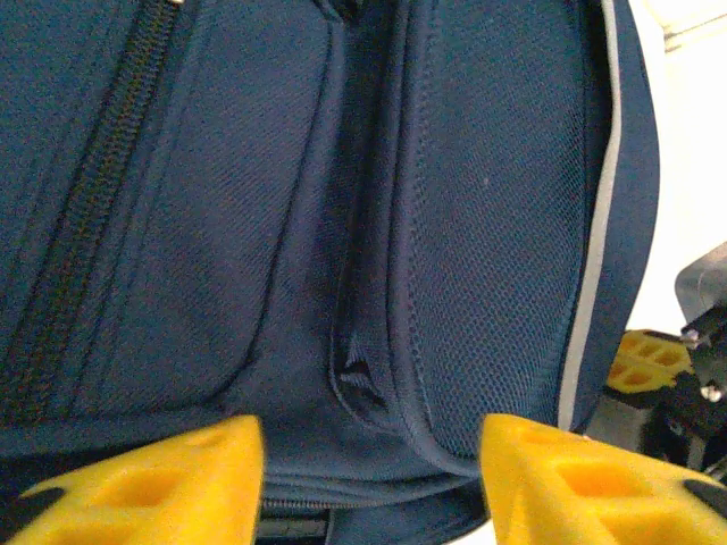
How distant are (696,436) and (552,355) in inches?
3.42

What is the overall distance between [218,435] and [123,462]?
1.6 centimetres

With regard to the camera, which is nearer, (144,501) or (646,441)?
(144,501)

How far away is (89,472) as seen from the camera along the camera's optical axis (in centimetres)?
6.8

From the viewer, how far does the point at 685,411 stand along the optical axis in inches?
6.71

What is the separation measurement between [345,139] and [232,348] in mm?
58

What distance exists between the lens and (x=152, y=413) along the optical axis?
8.3 cm

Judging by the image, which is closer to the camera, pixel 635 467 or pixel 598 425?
pixel 635 467

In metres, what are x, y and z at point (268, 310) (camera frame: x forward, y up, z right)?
(0.098, -0.008, -0.021)

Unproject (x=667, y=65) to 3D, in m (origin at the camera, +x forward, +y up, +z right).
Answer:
(0.654, 0.306, 0.449)

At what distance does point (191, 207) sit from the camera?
9.4cm

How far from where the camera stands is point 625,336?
0.225 meters

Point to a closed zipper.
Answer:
(98, 227)

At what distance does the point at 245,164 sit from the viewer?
99mm

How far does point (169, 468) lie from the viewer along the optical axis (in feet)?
0.233

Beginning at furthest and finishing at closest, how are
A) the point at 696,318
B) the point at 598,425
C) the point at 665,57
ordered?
1. the point at 665,57
2. the point at 598,425
3. the point at 696,318

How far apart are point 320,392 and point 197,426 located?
30 millimetres

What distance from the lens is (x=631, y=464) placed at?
0.223ft
